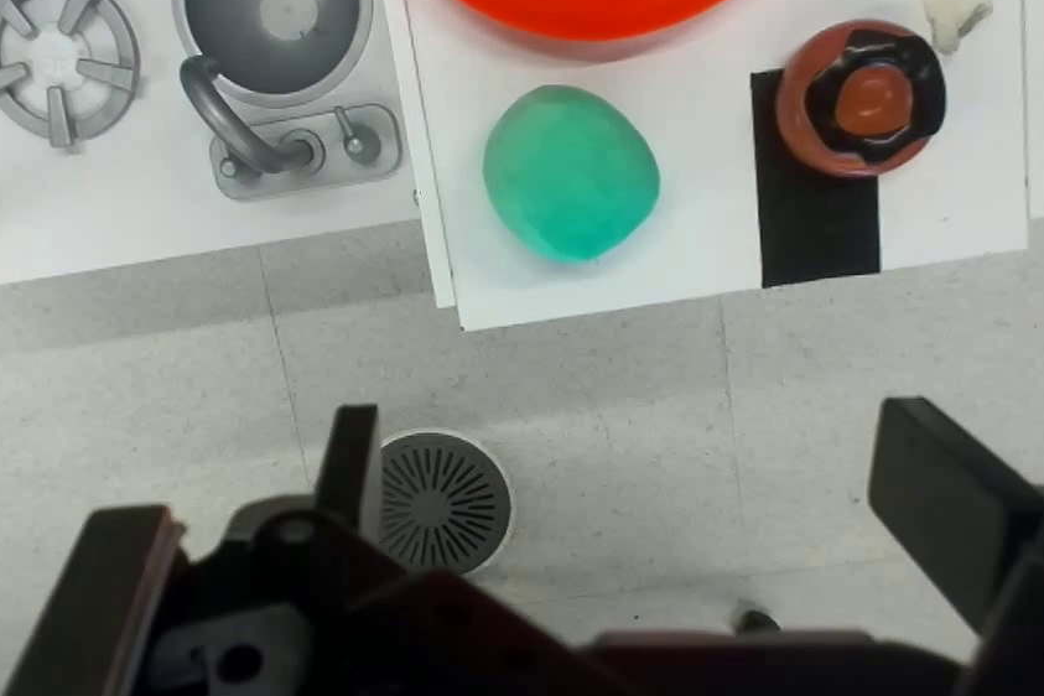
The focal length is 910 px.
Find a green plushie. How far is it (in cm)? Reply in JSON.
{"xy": [571, 176], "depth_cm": 32.6}
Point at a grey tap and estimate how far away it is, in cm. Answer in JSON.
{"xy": [258, 154], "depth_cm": 61.1}
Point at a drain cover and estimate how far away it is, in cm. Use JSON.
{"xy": [450, 505], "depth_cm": 126.6}
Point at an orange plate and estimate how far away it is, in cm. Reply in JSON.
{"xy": [598, 10], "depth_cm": 35.4}
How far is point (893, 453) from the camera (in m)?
0.156
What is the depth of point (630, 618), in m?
1.327
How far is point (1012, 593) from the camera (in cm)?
9.6
